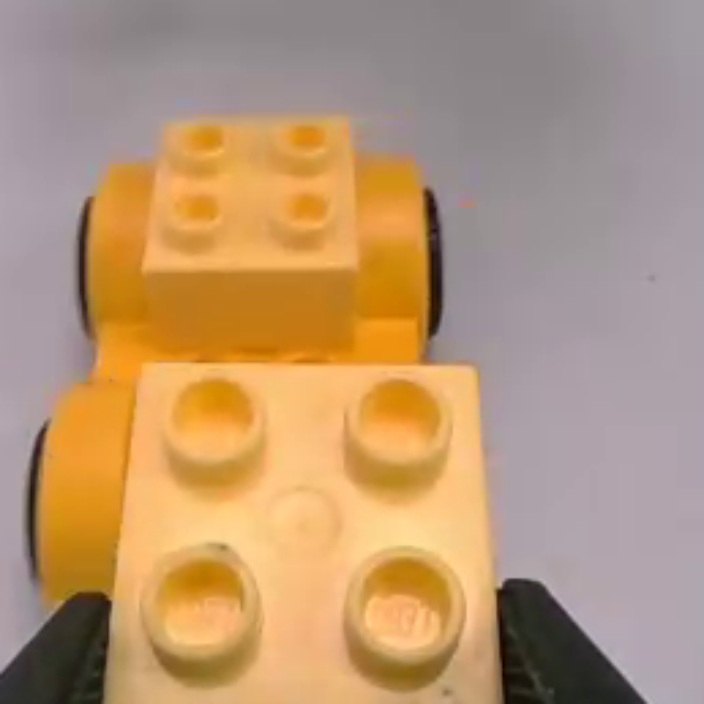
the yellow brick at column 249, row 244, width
3.1 cm
